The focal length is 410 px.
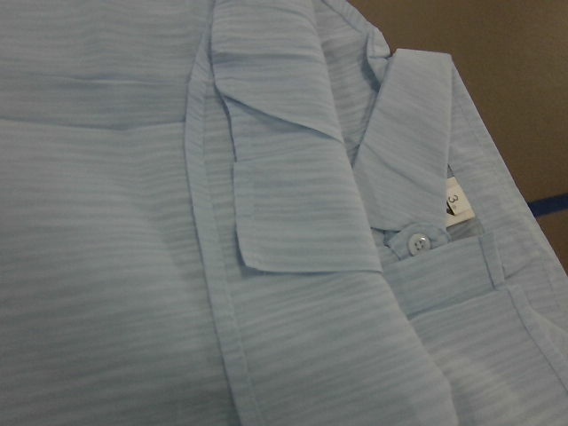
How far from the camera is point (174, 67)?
212 millimetres

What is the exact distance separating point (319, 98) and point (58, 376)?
0.173 metres

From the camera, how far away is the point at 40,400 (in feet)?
0.475

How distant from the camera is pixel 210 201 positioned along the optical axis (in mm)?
188

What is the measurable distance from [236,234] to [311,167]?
2.11 inches

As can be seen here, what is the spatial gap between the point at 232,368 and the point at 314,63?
163 mm

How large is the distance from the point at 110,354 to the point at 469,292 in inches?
6.68

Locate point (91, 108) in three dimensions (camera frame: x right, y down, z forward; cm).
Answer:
(-9.1, -4.8, 19.2)

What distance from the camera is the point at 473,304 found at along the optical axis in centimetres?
20.5

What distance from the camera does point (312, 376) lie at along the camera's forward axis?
0.562 feet

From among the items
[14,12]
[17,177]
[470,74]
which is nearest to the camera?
[17,177]

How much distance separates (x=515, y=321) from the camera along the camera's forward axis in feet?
0.685

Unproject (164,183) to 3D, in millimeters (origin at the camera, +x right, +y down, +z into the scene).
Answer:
(-54, -13, 184)

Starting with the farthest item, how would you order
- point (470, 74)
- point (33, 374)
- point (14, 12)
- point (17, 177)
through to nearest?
point (470, 74)
point (14, 12)
point (17, 177)
point (33, 374)

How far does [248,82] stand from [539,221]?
0.614 feet

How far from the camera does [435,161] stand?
231mm

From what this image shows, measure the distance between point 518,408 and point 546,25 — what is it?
0.897ft

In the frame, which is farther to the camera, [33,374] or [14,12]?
[14,12]

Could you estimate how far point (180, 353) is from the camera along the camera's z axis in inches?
6.40

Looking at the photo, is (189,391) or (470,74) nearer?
(189,391)

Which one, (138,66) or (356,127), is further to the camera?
(356,127)

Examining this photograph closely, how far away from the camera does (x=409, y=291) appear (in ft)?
0.654

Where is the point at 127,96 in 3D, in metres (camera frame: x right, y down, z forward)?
(-0.076, -0.056, 0.198)
